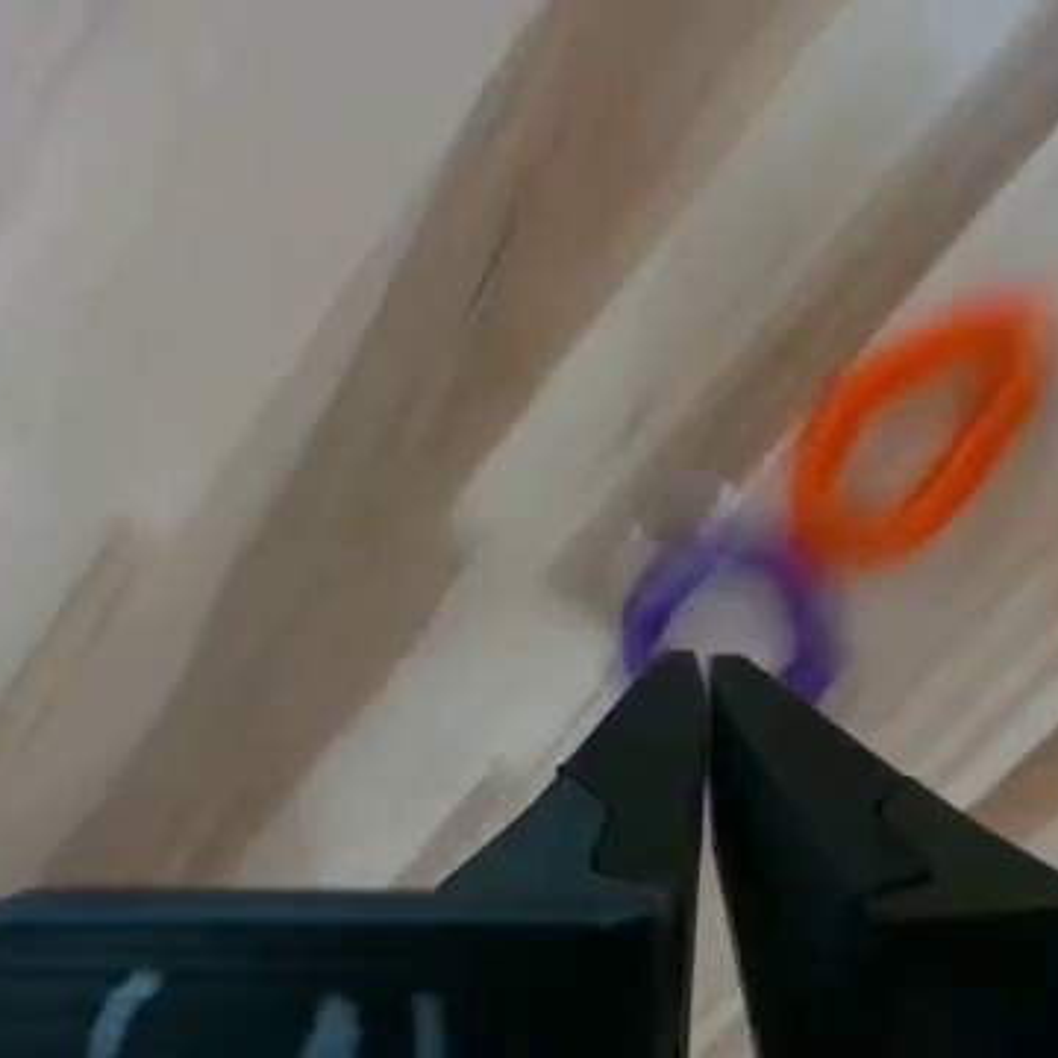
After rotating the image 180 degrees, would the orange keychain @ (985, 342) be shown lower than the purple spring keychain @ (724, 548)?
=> yes
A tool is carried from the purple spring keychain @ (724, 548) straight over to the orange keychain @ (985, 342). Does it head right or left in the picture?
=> right
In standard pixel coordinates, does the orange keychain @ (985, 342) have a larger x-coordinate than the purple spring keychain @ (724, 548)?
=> yes
